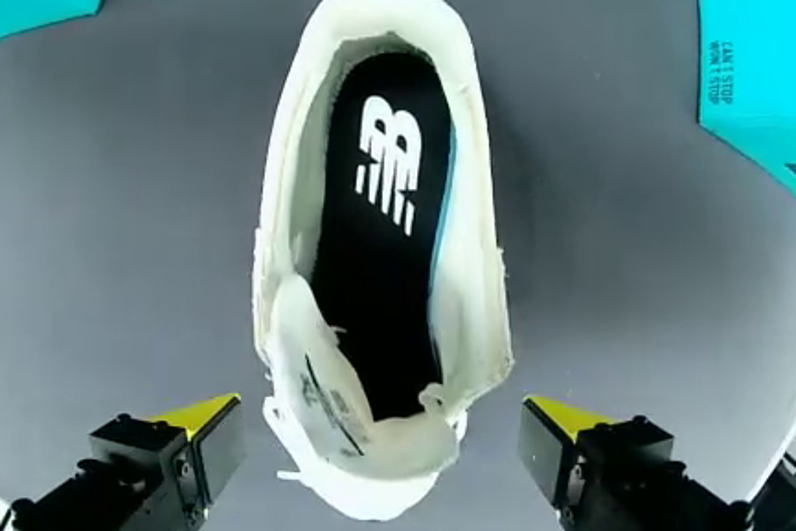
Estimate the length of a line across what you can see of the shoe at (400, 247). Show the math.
Actual span: about 8.1 cm
Opposite edges: (254, 262), (496, 238)
Span in the image = sqrt((496 - 254)^2 + (262 - 238)^2) = 243 px
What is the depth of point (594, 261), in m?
0.225
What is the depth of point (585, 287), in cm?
23.0
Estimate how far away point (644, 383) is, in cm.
25.8
